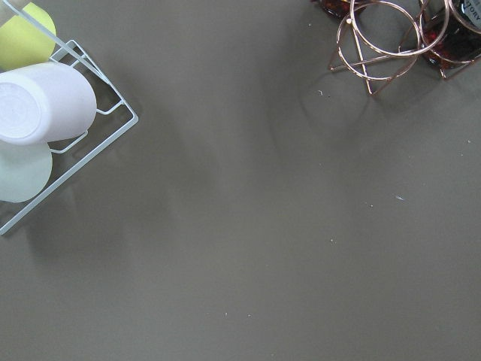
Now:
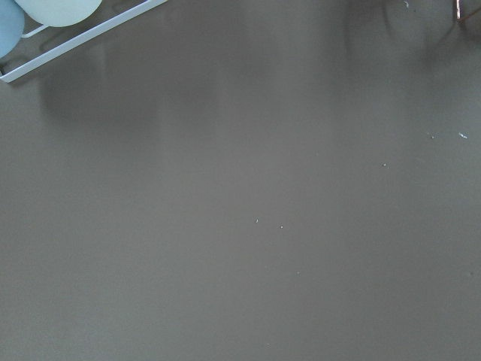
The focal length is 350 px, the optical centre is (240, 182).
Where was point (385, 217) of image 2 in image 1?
[343, 288]
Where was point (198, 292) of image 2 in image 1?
out of view
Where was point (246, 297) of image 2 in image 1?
out of view
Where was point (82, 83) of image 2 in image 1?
[59, 223]
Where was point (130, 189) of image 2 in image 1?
[112, 305]
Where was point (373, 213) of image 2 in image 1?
[330, 286]
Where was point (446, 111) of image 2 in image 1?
[379, 179]
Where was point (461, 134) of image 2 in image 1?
[397, 196]
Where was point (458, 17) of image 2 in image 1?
[371, 93]
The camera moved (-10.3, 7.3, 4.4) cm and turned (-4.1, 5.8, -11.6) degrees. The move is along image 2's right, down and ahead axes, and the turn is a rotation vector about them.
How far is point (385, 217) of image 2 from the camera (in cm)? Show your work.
Match in image 1: (343, 288)
Lens distortion: small
Corrected for the turn = (343, 288) rotated by (4.1, -5.8, 11.6) degrees = (284, 274)
Disparity in x = 284 - 385 = -101 px
Pixels from centre = 284 - 240 = 44 px
Depth = (focal length × move right - pixels from centre × move ahead) / disparity = (350 × (-10.3) - 44 × 4.4) / (-101) = (-3605 - 193.6) / (-101) = -3798.6 / (-101) = 37.6 cm
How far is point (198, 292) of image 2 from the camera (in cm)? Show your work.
Match in image 1: out of view, so can't triangulate
Depth by eye ≈ 36.7 cm
